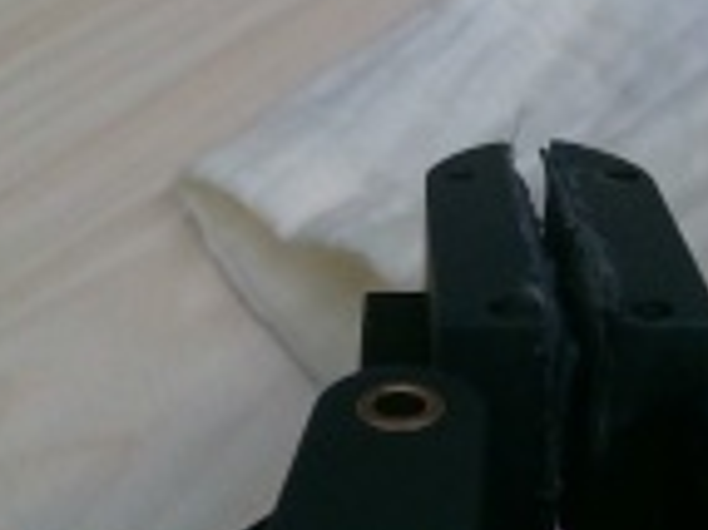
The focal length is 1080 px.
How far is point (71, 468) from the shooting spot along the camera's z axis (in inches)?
6.75

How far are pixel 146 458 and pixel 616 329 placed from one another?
0.108 meters

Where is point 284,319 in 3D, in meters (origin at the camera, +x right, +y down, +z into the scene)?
(-0.011, 0.009, 0.180)

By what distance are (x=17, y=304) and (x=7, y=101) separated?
4.4 centimetres

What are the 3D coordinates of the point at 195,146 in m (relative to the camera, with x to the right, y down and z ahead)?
(-0.029, -0.022, 0.198)

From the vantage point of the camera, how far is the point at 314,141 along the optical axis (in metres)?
0.194

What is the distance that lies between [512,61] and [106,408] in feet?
0.308

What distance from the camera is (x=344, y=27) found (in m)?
0.208

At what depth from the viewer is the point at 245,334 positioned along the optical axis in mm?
180

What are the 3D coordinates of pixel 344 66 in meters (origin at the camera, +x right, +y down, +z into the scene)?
(-0.002, -0.038, 0.204)

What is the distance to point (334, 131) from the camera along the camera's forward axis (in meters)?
0.195

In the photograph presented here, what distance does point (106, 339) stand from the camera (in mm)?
181

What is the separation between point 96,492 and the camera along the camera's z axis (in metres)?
0.169

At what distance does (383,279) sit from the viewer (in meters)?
0.179

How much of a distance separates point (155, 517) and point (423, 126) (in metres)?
0.080

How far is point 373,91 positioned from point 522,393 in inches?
4.88

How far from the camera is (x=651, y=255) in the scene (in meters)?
0.088
